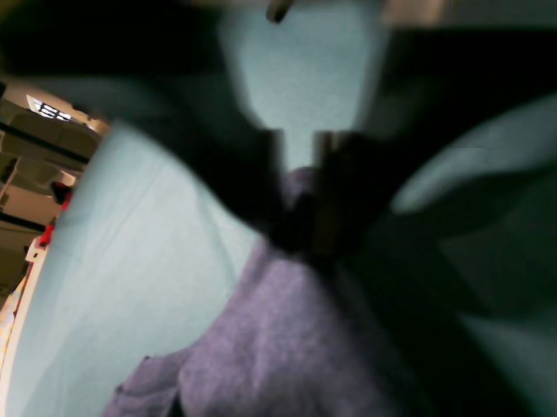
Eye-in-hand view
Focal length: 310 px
Between the surface at (86, 375) and the surface at (230, 260), the distance is 20.3 cm.
In this image, the depth of the surface at (371, 245) is roughly 11.5 cm.
Comparing the surface at (540, 116) with the surface at (230, 260), the object at greater depth is the surface at (230, 260).
The estimated depth of the surface at (434, 308) from the camera is 9.2 cm.
The surface at (93, 176) has a depth from the camera of 70.7 cm.
Relative to the surface at (521, 237), the surface at (86, 375) is further back by 20.1 cm.
Straight-line distance, the surface at (93, 176) to the surface at (434, 308): 76.5 cm.
